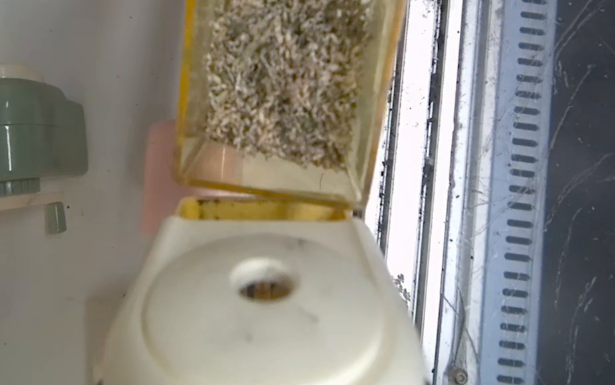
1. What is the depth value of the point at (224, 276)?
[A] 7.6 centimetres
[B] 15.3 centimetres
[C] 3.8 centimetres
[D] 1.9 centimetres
A
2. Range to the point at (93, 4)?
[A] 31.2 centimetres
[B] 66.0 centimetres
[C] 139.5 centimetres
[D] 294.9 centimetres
A
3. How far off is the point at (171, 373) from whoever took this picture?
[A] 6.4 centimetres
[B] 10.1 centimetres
A
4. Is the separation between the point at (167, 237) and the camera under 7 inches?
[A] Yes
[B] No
A
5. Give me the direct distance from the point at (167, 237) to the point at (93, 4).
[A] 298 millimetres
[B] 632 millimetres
A
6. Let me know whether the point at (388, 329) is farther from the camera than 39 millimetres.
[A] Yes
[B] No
A
